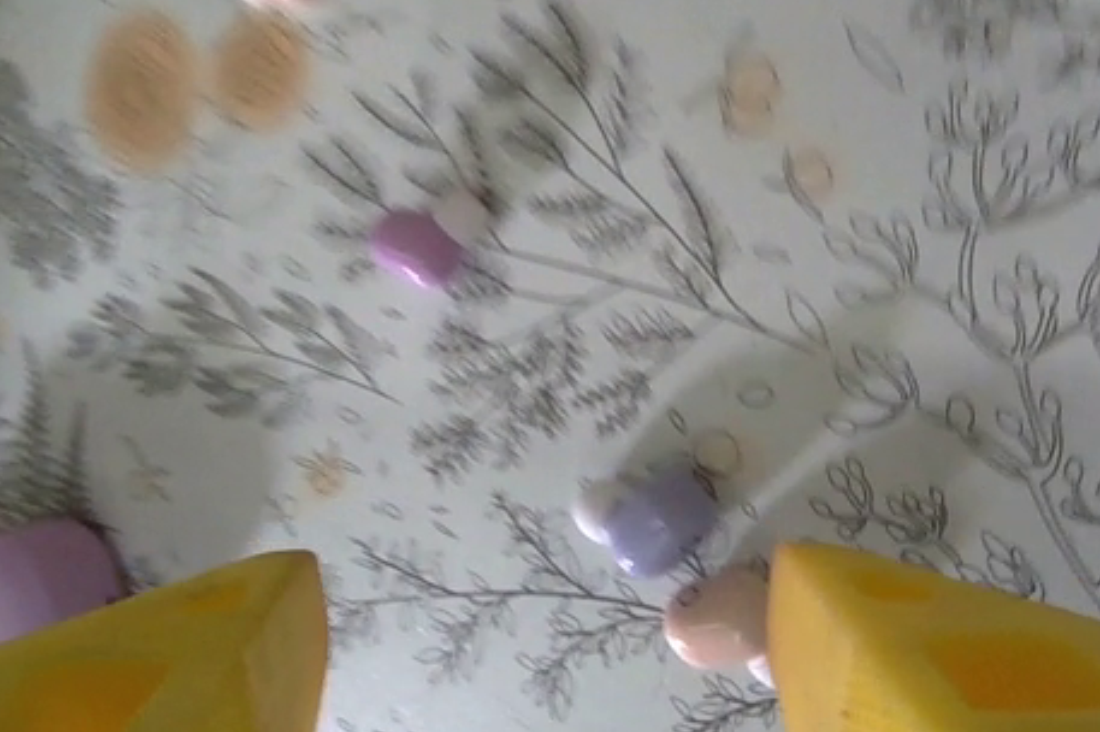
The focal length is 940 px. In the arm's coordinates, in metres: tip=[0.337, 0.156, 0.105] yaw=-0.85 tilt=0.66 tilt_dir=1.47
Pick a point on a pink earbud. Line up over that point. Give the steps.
Pink earbud: pixel (412, 249)
Where the gripper would land: (773, 435)
Error right in the image: about -0.068 m
Error up in the image: about 0.036 m
Image right, in the arm's axes = (cos(yaw), sin(yaw)) = (cos(-0.85), sin(-0.85)) = (0.660, -0.751)
Image up, in the arm's axes = (-sin(yaw), cos(yaw)) = (0.751, 0.660)
Move = error right * image right + error up * image up = -0.068 * (0.660, -0.751) + 0.036 * (0.751, 0.660) = (-0.018, 0.075) m
Target = tip + move = (0.337, 0.156) + (-0.018, 0.075) = (0.319, 0.231) m
Distance to move = sqrt((-0.018)^2 + 0.075^2) = 0.077 m
Already lined up (within 0.02 m)? 0.077 >= 0.02, so no
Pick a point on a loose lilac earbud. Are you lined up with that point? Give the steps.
Loose lilac earbud: pixel (663, 516)
Where the gripper would land: (773, 435)
Error right in the image: about -0.018 m
Error up in the image: about -0.014 m
Image right, in the arm's axes = (cos(yaw), sin(yaw)) = (cos(-0.85), sin(-0.85)) = (0.660, -0.751)
Image up, in the arm's axes = (-sin(yaw), cos(yaw)) = (0.751, 0.660)
Move = error right * image right + error up * image up = -0.018 * (0.660, -0.751) + (-0.014) * (0.751, 0.660) = (-0.022, 0.004) m
Target = tip + move = (0.337, 0.156) + (-0.022, 0.004) = (0.315, 0.160) m
Distance to move = sqrt((-0.022)^2 + 0.004^2) = 0.022 m
Lined up (within 0.02 m)? 0.022 >= 0.02, so no
